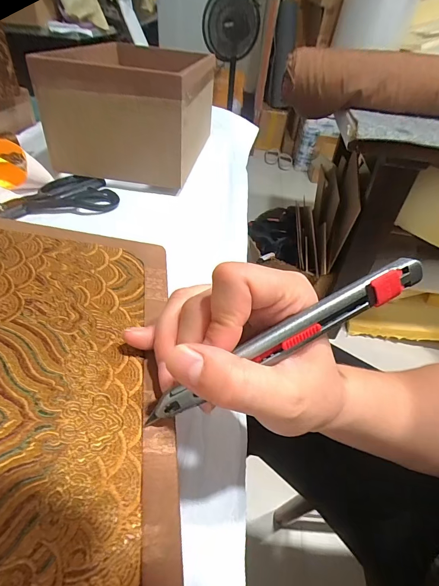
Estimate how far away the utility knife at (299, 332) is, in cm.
15.5
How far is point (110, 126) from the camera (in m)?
0.426
